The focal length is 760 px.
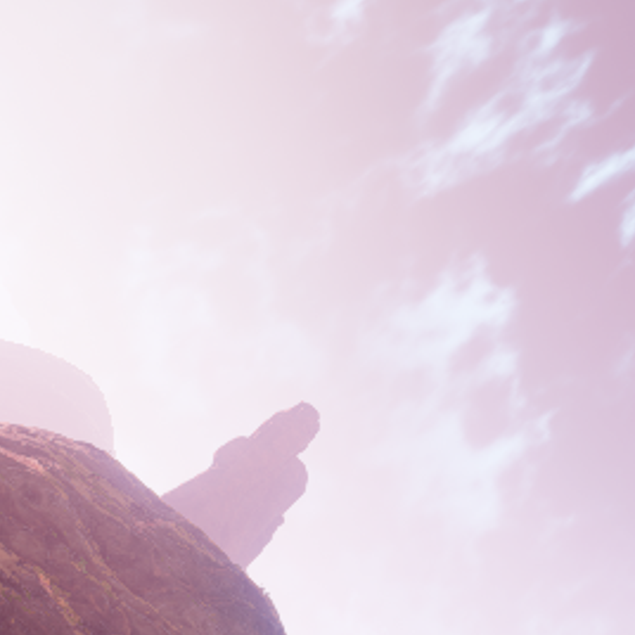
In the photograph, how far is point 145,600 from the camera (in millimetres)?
43728

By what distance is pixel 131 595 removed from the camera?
4197 cm

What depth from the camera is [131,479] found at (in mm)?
66221

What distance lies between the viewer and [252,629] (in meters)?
50.3

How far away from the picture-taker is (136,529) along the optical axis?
50561mm

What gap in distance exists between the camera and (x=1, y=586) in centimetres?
3202

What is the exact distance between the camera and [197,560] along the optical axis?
54.6 m

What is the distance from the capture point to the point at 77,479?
50296 mm

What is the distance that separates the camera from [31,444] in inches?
2041
